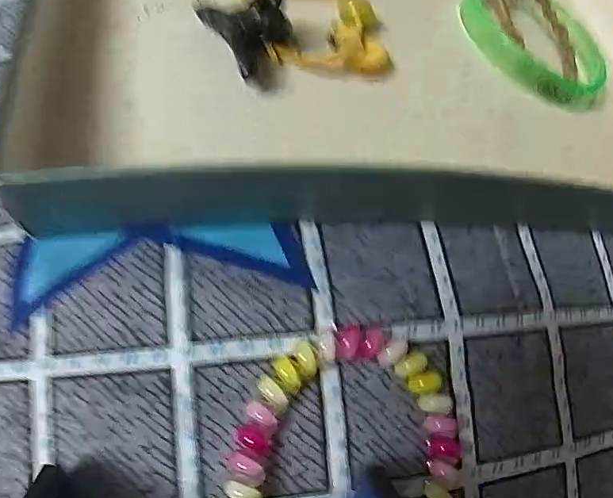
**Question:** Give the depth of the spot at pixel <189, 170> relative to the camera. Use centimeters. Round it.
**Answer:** ~11 centimeters

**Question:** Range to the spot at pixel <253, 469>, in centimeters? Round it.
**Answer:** ~11 centimeters

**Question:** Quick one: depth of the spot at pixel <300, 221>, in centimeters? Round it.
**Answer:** ~14 centimeters

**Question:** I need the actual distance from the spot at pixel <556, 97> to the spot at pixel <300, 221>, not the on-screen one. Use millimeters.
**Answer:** ~135 millimeters

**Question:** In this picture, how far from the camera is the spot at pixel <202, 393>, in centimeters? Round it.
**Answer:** ~12 centimeters

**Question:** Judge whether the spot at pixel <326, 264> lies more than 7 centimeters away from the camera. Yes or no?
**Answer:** yes

